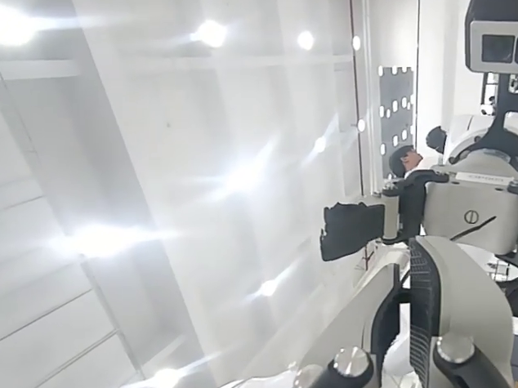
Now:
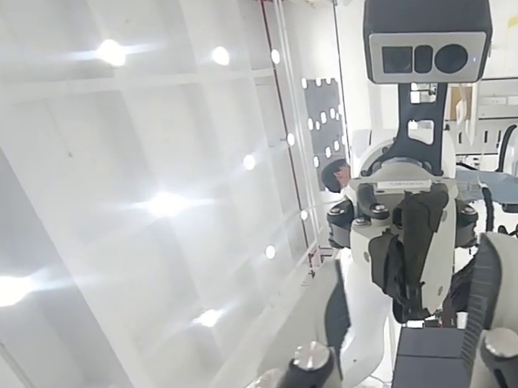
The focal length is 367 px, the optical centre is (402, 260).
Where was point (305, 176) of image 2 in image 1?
[371, 162]
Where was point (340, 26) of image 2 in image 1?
[422, 15]
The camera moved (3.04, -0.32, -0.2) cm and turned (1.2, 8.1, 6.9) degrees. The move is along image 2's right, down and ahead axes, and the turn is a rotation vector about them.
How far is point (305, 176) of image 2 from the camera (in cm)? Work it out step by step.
In image 1: (371, 162)
Lens distortion: small
Without the rotation = (371, 162) rotated by (-1.2, -8.1, -6.9) degrees = (307, 176)
Shift in x = 307 − 305 = 2 px, too small to triangulate
Depth ≈ 657.8 cm
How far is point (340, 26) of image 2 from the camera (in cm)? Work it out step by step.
In image 1: (422, 15)
Lens distortion: small
Without the rotation = (422, 15) rotated by (-1.2, -8.1, -6.9) degrees = (341, 27)
Shift in x = 341 − 340 = 1 px, too small to triangulate
Depth ≈ 604.3 cm
